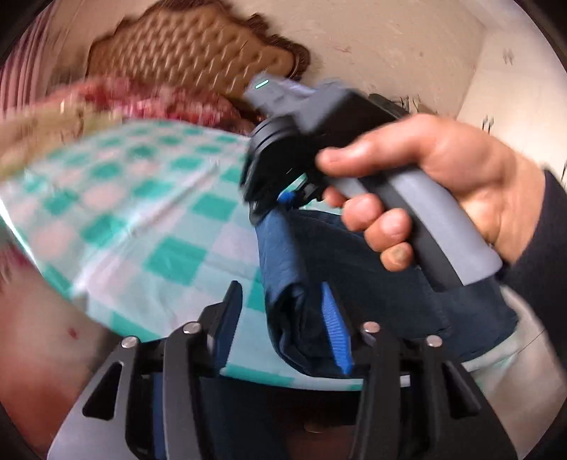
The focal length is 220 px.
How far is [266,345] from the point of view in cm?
18.3

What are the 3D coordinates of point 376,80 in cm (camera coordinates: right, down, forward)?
(67.2, -109.8, 118.9)

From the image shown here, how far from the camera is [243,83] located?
1221mm

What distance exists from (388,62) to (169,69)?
1.61 metres

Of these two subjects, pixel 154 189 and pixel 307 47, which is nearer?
pixel 154 189

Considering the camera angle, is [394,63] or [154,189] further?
[394,63]

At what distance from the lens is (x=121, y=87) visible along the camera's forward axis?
90.0cm

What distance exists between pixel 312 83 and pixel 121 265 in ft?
5.17

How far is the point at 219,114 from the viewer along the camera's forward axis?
993 mm

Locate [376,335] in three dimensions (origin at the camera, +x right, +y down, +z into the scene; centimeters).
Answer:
(3.5, 3.9, 7.0)

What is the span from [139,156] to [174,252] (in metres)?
0.30

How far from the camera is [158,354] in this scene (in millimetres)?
63

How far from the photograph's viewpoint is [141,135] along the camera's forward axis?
1.506ft

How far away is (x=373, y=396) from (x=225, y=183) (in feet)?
1.31

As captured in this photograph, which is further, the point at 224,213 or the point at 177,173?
the point at 177,173

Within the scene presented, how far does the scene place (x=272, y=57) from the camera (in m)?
1.10

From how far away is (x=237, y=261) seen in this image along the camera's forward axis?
10.07 inches
